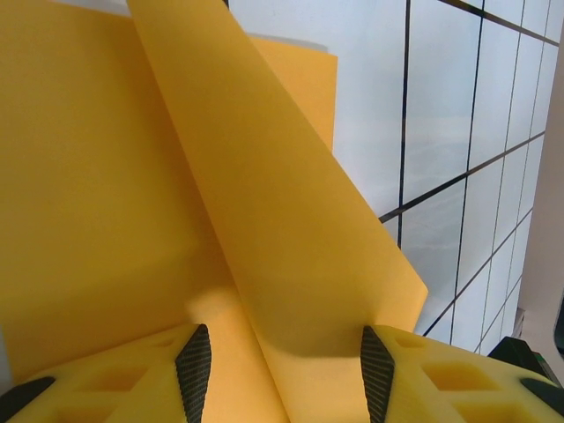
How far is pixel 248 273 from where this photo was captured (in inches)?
3.46

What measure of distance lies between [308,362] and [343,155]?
0.074m

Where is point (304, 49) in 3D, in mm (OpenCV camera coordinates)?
(7, -50, 107)

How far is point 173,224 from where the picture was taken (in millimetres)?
86

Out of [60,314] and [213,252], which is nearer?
[60,314]

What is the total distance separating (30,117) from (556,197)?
2.062ft

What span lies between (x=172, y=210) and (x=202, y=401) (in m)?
0.050

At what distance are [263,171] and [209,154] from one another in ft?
0.041

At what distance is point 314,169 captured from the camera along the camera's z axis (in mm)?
83

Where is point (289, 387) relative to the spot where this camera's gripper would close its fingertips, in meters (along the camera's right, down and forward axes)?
(0.001, 0.018, 0.011)

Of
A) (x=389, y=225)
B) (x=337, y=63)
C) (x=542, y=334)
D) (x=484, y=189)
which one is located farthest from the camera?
(x=542, y=334)

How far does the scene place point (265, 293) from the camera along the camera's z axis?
90mm

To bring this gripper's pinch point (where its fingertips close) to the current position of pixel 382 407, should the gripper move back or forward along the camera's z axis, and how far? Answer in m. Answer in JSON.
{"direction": "back", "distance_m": 0.017}

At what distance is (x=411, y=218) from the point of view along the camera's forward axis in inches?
7.36

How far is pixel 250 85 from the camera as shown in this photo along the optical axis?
0.241 ft

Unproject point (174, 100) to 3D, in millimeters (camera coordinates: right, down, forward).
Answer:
(-22, -23, 72)

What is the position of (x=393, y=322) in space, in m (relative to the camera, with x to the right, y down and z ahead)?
(0.033, 0.032, 0.102)

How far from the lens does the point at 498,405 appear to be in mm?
57

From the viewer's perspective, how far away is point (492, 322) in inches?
15.70

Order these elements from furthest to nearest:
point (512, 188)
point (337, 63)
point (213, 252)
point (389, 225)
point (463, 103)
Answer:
point (512, 188) → point (463, 103) → point (389, 225) → point (337, 63) → point (213, 252)

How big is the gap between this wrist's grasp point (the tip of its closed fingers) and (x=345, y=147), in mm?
75

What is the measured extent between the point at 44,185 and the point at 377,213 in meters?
0.130

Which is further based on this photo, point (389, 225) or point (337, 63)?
point (389, 225)

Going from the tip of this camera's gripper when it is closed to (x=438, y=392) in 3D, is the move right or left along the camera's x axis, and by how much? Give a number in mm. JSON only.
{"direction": "right", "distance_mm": 26}

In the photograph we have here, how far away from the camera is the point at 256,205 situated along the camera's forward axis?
8.1 centimetres

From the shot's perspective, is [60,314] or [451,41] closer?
[60,314]

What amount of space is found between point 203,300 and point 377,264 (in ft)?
0.161
